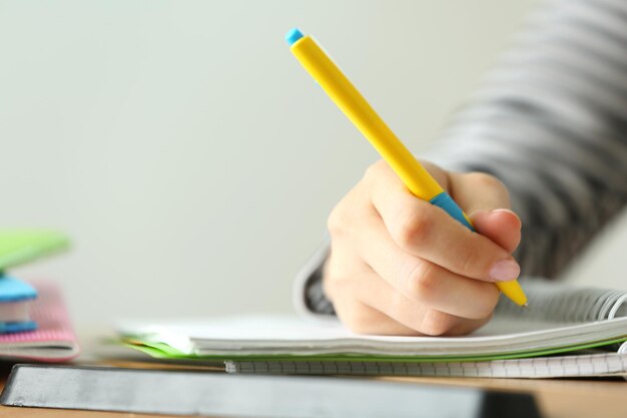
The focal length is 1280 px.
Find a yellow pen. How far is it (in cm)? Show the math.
Pixel: (382, 136)
Opposite edges: (289, 32), (526, 305)
Apparent size = sqrt((526 - 289)**2 + (305 - 32)**2) = 362 px
Actual size ~ 13.8 cm
Distance from the camera = focal length * actual size / apparent size = 1280 * 13.8 / 362 = 48.8 cm
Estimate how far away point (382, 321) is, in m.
0.577
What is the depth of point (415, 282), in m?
0.523
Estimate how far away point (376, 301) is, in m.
0.569
